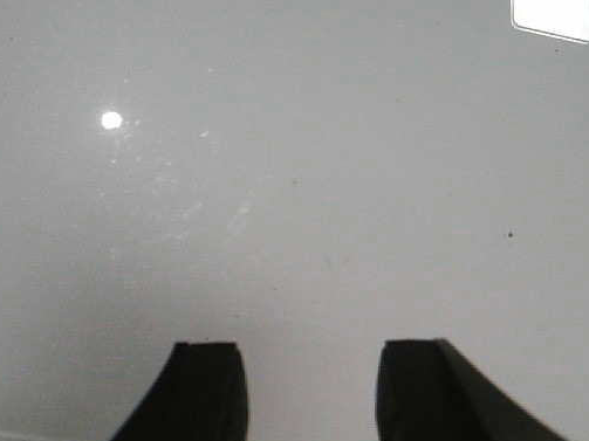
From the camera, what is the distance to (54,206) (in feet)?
1.163

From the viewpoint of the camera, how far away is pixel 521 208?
1.317 feet

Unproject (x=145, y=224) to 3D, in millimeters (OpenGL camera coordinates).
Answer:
(-92, -2, -358)

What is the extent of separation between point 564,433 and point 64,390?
0.289m

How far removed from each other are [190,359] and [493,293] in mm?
312

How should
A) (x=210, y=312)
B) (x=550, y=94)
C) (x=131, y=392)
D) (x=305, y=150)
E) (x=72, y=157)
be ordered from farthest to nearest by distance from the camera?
(x=550, y=94), (x=305, y=150), (x=72, y=157), (x=210, y=312), (x=131, y=392)

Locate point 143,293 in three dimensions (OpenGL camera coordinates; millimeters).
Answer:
(-89, -43, -341)

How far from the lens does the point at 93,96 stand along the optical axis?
388 mm

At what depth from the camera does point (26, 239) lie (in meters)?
0.344

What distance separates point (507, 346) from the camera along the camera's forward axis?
0.360m

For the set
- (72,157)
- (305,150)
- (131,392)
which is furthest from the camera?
(305,150)

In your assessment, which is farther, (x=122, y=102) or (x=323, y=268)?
(x=122, y=102)

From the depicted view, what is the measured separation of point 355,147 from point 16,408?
0.852 ft

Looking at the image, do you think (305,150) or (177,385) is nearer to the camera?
(177,385)

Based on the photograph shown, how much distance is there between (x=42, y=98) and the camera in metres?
0.382

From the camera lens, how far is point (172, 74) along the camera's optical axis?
404mm

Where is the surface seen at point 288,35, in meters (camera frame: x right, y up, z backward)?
(-0.004, 0.137, -0.432)

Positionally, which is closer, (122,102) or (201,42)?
(122,102)

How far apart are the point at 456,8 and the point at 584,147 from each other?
149mm

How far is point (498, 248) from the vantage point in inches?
15.21

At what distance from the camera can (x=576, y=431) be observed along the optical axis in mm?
345

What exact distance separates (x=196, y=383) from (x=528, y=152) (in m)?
0.386

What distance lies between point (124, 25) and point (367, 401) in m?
0.304
